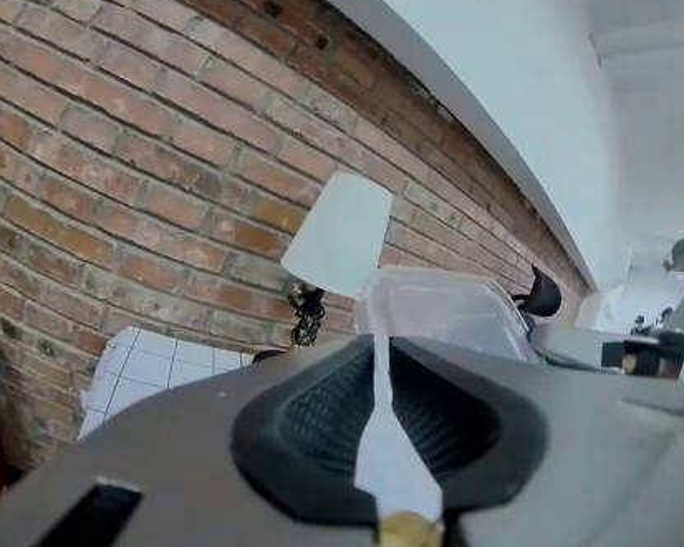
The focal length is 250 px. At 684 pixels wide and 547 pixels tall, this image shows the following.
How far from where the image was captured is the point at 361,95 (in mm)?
442

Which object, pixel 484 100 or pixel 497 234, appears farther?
pixel 497 234

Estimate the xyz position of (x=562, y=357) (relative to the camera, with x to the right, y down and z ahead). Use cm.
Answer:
(15.9, 7.2, 14.8)

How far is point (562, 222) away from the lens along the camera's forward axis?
0.814 m

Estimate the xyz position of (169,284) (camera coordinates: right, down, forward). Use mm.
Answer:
(-307, 30, 418)

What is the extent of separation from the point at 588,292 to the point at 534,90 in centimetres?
243.4

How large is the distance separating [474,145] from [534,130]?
199mm

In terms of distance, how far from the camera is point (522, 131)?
1.684 feet

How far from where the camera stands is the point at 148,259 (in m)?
0.389

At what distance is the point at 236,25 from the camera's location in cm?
29.9

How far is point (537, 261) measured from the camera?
3.440 ft

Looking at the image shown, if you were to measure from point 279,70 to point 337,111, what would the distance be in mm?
141

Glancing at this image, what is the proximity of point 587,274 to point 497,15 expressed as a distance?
1.948 metres

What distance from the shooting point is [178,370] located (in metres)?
0.365

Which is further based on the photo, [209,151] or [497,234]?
[497,234]

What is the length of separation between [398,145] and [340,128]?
15.4 cm

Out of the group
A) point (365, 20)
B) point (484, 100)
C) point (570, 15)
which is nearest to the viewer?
point (365, 20)

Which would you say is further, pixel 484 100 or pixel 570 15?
pixel 570 15

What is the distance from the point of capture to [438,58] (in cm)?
34.5

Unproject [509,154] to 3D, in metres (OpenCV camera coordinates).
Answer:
(0.477, -0.321, 0.561)

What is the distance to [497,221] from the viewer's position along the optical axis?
0.787 m

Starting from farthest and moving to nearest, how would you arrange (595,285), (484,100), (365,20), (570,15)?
(595,285), (570,15), (484,100), (365,20)

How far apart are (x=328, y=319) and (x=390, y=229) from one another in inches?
10.02
